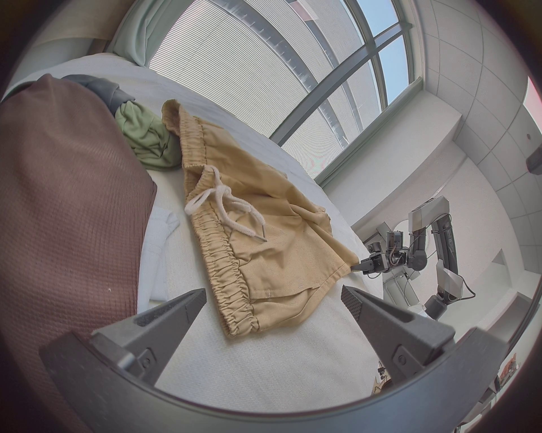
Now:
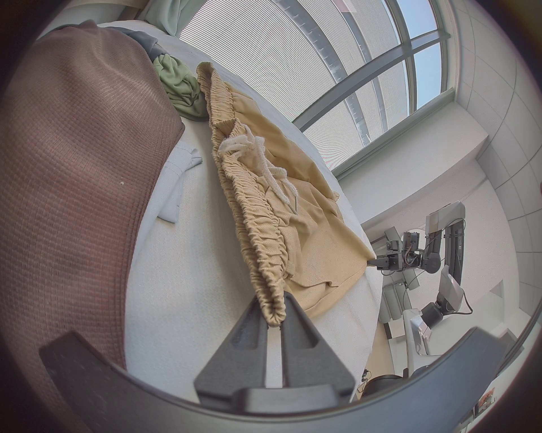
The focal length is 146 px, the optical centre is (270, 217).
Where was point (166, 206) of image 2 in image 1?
[155, 287]
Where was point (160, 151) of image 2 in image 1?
[135, 235]
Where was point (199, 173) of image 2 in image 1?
[179, 235]
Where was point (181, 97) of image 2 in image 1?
[149, 149]
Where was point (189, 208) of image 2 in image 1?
[176, 282]
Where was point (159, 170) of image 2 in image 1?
[139, 257]
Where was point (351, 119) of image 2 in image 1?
[326, 125]
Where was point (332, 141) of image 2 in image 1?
[312, 149]
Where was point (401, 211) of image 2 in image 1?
[389, 205]
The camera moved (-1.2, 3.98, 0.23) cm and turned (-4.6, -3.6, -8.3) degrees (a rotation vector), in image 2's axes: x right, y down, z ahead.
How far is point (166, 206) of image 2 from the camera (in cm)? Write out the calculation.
In image 1: (155, 287)
Lens distortion: too large to triangulate
Estimated depth: about 8.8 cm
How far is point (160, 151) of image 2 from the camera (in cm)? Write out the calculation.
In image 1: (135, 235)
Lens distortion: too large to triangulate
Estimated depth: about 8.4 cm
